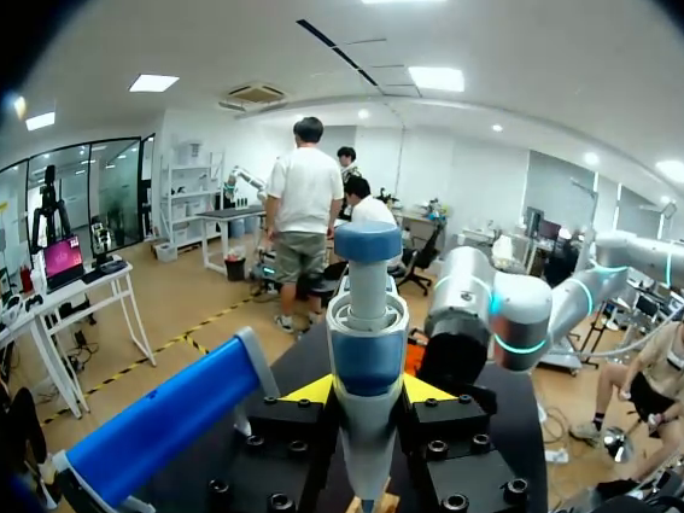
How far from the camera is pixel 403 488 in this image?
288mm

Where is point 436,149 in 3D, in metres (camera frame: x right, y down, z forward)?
(1.827, -2.200, 4.584)

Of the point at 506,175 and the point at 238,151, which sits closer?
the point at 506,175

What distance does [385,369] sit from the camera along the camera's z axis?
7.5cm

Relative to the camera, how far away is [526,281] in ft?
1.032

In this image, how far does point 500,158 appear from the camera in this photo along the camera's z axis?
409.1cm

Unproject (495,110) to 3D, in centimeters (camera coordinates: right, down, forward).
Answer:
(201.5, -208.1, 263.5)

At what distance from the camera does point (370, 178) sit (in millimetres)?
5442

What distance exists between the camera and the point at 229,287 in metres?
2.728

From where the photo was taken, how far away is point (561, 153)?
10.423ft

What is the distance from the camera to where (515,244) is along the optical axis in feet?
13.062

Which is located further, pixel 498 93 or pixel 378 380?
pixel 498 93

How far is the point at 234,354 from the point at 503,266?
71.16 inches

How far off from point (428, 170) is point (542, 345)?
5031 millimetres

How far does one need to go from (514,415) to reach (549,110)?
3.511m

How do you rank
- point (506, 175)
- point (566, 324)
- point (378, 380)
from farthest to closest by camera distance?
1. point (506, 175)
2. point (566, 324)
3. point (378, 380)

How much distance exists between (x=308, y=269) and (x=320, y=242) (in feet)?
0.732
